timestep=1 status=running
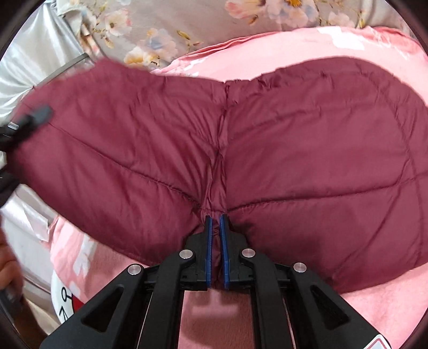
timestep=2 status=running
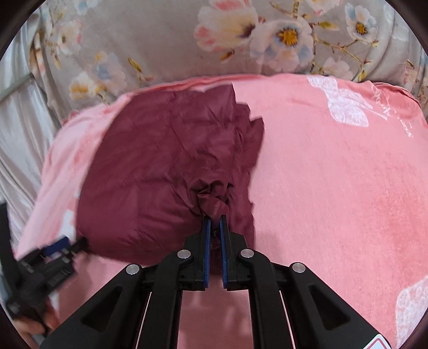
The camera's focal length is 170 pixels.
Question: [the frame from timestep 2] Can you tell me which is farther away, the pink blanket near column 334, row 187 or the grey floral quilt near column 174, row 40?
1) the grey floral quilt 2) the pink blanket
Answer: 1) the grey floral quilt

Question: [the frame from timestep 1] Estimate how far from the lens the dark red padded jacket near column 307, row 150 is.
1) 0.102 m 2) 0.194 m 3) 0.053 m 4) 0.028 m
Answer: 1) 0.102 m

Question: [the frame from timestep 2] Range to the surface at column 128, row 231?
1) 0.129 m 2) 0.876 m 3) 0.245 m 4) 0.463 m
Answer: 1) 0.129 m

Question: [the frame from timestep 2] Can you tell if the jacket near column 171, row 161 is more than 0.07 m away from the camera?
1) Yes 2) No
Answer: 1) Yes

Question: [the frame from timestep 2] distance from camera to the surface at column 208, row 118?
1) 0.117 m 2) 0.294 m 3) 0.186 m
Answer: 3) 0.186 m

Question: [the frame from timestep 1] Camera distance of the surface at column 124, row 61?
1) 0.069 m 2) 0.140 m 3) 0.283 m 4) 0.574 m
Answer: 4) 0.574 m

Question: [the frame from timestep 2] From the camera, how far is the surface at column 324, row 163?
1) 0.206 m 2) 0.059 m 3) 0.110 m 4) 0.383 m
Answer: 1) 0.206 m

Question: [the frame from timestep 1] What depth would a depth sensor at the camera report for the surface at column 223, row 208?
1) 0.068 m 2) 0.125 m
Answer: 2) 0.125 m

